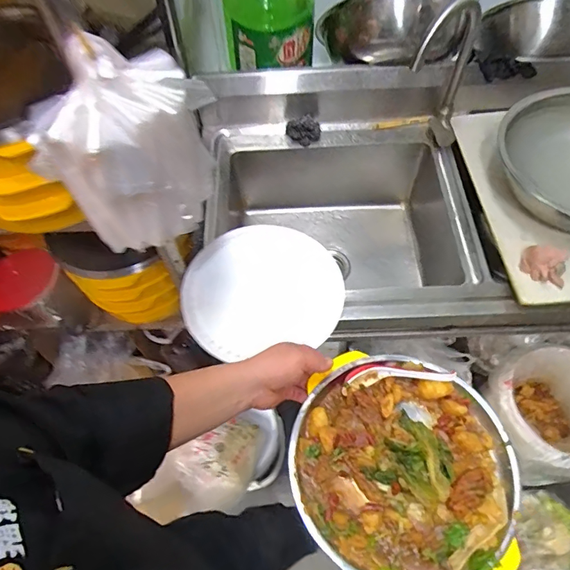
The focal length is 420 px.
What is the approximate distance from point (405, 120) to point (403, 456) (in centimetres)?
86.8

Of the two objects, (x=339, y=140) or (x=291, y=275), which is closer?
(x=291, y=275)

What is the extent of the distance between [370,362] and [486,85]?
79.7cm

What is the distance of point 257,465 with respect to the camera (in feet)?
3.673

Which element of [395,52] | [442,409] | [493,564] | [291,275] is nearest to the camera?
[493,564]

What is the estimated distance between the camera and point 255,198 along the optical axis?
4.032 feet

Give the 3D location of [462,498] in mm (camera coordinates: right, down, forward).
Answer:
(221, 266, 523)

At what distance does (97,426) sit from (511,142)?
1004mm

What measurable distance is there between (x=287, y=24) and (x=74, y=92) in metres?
0.721

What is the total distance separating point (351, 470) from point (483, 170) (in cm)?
77.7

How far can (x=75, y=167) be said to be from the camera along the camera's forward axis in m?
0.457

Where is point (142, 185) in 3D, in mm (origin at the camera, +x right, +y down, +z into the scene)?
(-166, -117, 492)

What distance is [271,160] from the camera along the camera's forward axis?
1.127 meters

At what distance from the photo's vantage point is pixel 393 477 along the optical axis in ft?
1.756

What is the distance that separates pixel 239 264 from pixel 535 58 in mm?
872

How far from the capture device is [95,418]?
460 millimetres

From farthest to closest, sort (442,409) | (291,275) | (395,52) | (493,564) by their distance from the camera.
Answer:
(395,52) > (291,275) > (442,409) > (493,564)

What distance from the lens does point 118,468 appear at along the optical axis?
18.87 inches

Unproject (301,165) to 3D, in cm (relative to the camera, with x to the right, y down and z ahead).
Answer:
(4.4, -32.3, 113.3)

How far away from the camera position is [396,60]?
1.003 metres

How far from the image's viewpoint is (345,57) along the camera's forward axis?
1.090 m

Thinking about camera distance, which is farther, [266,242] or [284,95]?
[284,95]

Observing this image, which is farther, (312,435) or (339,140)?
(339,140)
